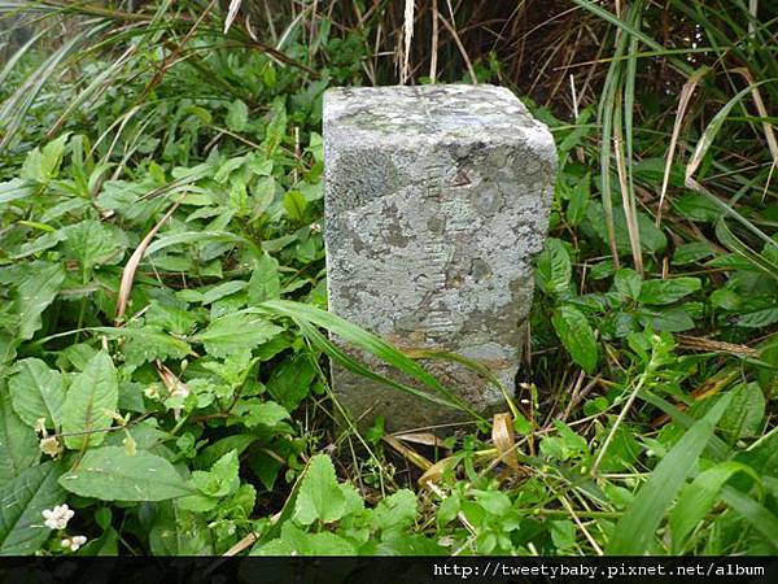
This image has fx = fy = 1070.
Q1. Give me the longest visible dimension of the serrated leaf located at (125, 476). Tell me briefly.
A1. It comes to about 0.081 m.

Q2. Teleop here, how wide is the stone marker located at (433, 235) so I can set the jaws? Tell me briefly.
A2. That'd be about 0.143 m.

